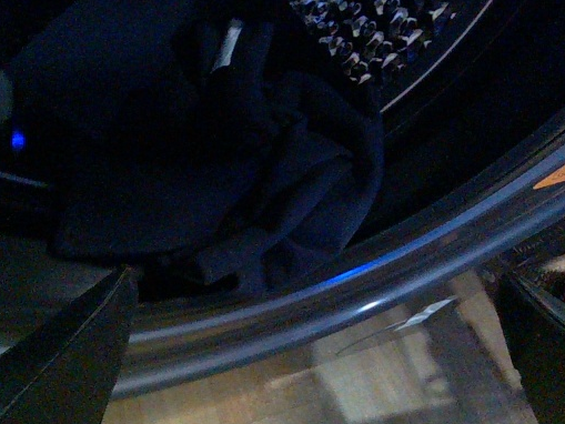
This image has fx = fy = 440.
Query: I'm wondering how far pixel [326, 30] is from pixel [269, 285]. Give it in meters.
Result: In the real scene, pixel [269, 285] and pixel [326, 30] are separated by 0.349 meters, point to point.
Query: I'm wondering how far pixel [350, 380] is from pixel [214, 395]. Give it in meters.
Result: In the real scene, pixel [214, 395] and pixel [350, 380] are separated by 0.180 meters, point to point.
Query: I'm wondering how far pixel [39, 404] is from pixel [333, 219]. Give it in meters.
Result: In the real scene, pixel [333, 219] and pixel [39, 404] are separated by 0.207 meters, point to point.
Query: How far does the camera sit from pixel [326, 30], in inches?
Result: Pixel [326, 30] appears at a camera distance of 19.5 inches.
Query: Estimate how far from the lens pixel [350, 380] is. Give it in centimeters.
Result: In this image, the depth of pixel [350, 380] is roughly 59.7 centimeters.
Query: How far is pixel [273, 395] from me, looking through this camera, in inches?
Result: The estimated depth of pixel [273, 395] from the camera is 22.5 inches.
